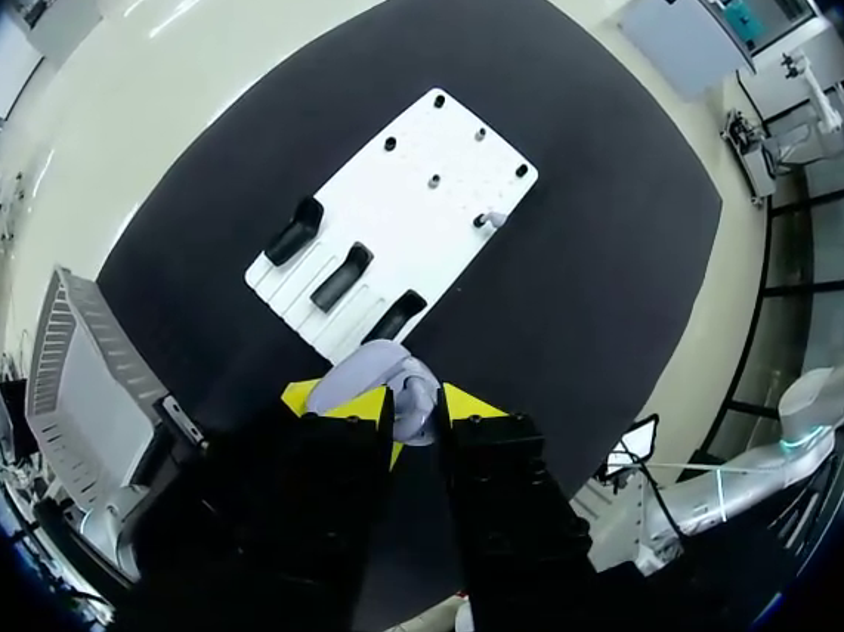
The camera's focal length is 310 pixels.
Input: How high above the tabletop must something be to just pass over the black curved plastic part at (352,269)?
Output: about 0.039m
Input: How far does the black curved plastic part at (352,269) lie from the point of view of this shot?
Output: about 0.268m
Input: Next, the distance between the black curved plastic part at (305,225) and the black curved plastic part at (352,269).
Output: about 0.059m
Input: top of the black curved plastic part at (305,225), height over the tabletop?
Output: about 0.040m
